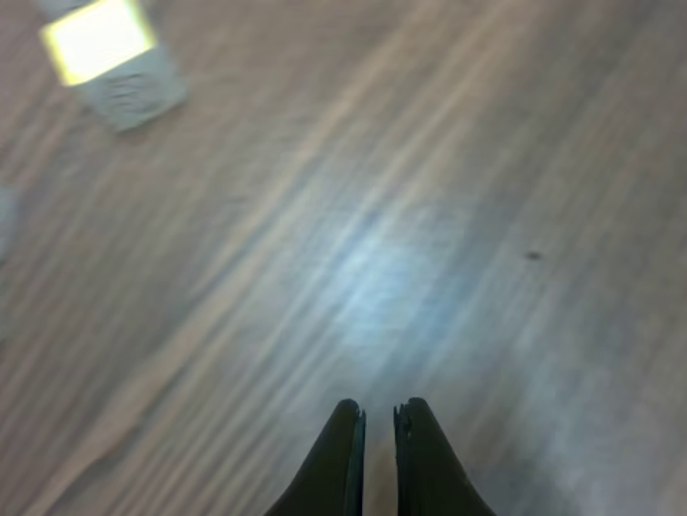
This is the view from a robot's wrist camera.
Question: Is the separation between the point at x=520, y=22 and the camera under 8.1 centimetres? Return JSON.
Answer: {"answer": false}

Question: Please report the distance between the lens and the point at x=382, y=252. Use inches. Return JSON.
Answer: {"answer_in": 6}

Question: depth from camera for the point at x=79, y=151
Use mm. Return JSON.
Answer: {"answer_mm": 195}

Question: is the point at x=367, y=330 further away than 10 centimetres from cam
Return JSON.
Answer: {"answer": true}

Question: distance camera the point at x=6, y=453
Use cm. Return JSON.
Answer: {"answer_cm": 16}

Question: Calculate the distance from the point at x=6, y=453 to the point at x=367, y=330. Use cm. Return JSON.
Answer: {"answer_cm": 13}

